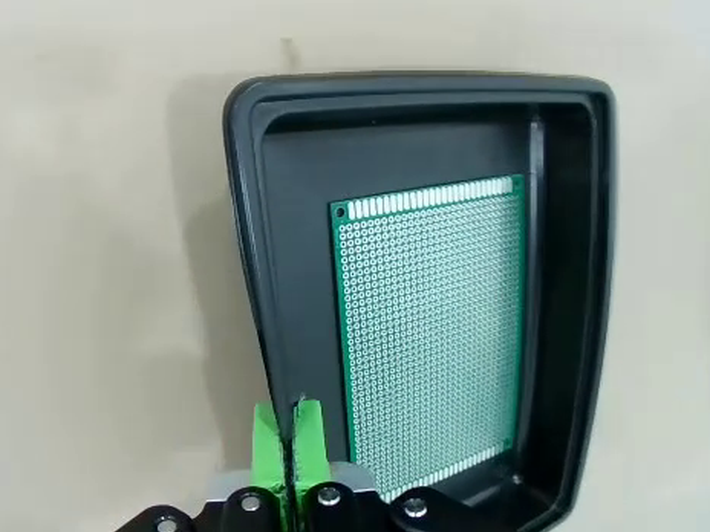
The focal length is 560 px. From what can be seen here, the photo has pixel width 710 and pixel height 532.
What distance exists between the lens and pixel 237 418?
178 mm

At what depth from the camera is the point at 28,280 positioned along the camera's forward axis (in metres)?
0.141

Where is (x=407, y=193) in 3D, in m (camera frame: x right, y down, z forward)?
(0.016, -0.022, 0.168)

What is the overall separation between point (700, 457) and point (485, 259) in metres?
0.295

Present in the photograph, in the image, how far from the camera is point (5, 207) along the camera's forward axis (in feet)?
0.437

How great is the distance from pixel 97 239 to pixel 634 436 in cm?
29.2

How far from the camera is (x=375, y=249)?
167mm

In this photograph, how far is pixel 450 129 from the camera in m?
0.170

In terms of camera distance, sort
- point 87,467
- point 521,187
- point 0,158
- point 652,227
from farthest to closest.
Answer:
point 652,227, point 521,187, point 87,467, point 0,158

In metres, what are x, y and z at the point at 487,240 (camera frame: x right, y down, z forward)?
(0.046, -0.009, 0.187)

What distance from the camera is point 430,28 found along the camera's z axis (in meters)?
0.174

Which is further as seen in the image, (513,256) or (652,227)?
(652,227)

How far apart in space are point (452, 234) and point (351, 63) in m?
0.063

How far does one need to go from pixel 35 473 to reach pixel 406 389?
129 mm

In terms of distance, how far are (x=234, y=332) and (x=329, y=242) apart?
43mm

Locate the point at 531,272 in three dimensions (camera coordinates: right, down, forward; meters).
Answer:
(0.068, 0.002, 0.204)

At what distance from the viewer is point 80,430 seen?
0.157 metres

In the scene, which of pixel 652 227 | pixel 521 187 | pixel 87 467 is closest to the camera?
pixel 87 467

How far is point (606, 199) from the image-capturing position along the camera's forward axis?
0.179 meters

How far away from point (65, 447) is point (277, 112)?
125mm

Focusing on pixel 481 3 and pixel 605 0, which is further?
pixel 605 0

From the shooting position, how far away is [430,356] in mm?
185
